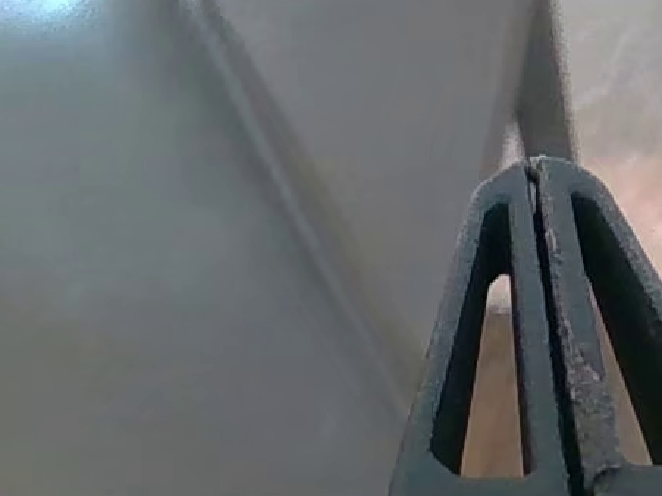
If I'm looking through this camera, how far away is point [118, 56]?
Answer: 18.0 centimetres
Camera-to-point [348, 179] range?
Answer: 41.3 centimetres
Distance of point [442, 9] from the lens?
Answer: 47.3 centimetres
Point [49, 301] is less than 30 centimetres from camera, true?
Answer: Yes
Camera-to-point [147, 212] range?
Answer: 21.6 centimetres
